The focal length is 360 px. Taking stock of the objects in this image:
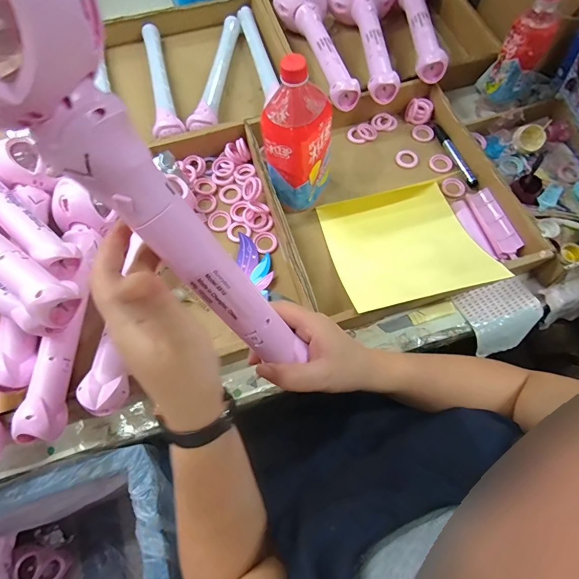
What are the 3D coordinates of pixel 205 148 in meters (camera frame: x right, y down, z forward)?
(-0.142, -0.239, 0.607)

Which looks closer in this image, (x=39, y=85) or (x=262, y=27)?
(x=39, y=85)

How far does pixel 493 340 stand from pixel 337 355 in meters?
0.344

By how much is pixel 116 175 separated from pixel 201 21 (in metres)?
0.740

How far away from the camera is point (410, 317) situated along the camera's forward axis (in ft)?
1.675

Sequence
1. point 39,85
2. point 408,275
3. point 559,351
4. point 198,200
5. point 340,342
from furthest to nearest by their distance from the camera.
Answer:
point 559,351 > point 198,200 > point 408,275 > point 340,342 > point 39,85

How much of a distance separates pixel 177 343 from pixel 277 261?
1.136 ft

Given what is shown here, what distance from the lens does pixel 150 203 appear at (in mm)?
212

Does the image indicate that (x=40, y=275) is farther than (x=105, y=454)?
No

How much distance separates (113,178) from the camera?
19.5cm

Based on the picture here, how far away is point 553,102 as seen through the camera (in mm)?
609

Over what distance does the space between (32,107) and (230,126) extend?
47.0cm

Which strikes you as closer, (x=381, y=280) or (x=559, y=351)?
(x=381, y=280)

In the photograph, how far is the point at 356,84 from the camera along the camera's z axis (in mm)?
563

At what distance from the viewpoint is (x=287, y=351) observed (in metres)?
0.306

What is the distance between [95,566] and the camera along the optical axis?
71.8cm

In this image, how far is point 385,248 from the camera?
0.515 metres

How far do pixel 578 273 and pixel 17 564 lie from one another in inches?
41.65

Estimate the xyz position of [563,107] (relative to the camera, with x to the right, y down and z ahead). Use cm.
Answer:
(47.2, -31.4, 60.5)

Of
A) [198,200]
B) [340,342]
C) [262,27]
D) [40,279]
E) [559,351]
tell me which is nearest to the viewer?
[340,342]

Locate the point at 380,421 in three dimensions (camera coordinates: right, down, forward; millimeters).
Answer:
(115, 166, 450)

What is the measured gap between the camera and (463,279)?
479 millimetres

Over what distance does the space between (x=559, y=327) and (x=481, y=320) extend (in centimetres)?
46.0
